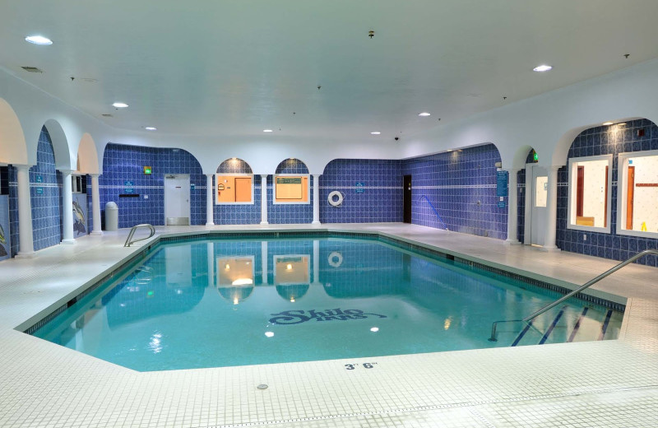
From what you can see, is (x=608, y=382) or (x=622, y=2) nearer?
(x=608, y=382)

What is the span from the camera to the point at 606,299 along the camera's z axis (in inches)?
204

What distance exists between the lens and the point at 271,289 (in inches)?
260

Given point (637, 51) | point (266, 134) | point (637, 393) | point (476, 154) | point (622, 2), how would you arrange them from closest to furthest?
point (637, 393) → point (622, 2) → point (637, 51) → point (476, 154) → point (266, 134)

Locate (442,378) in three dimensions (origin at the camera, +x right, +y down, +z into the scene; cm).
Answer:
(70, 101, 280)

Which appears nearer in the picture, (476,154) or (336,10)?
(336,10)

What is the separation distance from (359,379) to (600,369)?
1615 millimetres

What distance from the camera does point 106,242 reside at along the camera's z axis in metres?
10.0

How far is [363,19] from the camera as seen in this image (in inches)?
176

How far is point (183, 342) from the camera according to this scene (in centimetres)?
431

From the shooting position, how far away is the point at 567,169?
329 inches

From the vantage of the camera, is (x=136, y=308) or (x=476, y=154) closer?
(x=136, y=308)

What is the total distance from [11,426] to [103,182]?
39.2 ft

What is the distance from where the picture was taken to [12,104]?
22.4 ft

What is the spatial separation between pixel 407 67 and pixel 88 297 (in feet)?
17.1

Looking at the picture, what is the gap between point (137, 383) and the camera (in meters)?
2.72

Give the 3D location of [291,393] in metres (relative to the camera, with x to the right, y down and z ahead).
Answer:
(-0.21, 1.02, 2.58)

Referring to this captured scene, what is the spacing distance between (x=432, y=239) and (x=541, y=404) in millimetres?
8516

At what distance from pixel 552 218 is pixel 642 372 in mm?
5998

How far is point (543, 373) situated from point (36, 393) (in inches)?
121

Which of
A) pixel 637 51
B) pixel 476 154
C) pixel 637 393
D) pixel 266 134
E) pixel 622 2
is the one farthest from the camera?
pixel 266 134

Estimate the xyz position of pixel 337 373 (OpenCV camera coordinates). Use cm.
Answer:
(5, 101, 289)

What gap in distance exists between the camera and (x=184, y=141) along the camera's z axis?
551 inches
